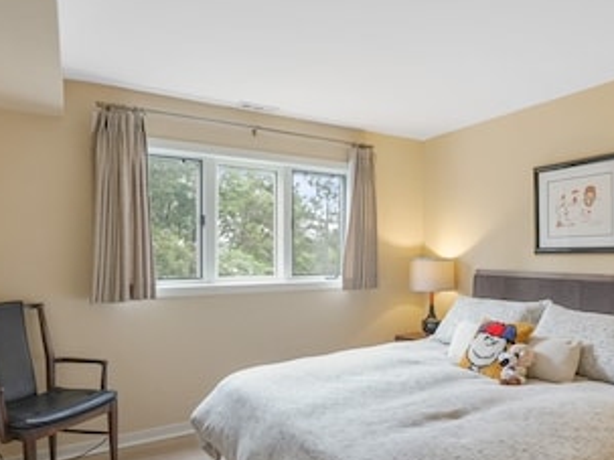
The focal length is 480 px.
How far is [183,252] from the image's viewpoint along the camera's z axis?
3.78 meters

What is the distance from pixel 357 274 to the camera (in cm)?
411

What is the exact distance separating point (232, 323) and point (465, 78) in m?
2.42

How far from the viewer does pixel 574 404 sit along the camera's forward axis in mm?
1846

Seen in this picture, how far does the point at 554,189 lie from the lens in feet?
10.5

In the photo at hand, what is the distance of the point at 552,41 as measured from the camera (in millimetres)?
2446

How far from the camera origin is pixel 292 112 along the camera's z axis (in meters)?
3.91

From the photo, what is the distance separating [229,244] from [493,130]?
229 centimetres

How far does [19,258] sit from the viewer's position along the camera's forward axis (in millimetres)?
3345

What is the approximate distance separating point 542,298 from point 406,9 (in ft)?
6.97

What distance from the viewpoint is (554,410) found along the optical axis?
180cm

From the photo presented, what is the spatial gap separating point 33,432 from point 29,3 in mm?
1899

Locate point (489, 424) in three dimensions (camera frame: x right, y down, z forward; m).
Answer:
(0.71, 0.75, 1.72)

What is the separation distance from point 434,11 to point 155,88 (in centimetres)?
205

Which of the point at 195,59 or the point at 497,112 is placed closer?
the point at 195,59

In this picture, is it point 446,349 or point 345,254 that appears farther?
point 345,254

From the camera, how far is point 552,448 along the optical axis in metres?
1.47

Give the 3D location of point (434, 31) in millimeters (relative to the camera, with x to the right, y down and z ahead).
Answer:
(667, -991, 2442)

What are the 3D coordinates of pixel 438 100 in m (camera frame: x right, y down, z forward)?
(0.98, -0.93, 3.46)

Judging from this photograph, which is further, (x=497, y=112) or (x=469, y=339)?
(x=497, y=112)

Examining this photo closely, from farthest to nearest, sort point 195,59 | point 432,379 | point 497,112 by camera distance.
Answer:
point 497,112 > point 195,59 > point 432,379

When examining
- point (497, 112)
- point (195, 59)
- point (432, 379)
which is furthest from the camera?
point (497, 112)

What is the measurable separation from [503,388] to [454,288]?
195 cm
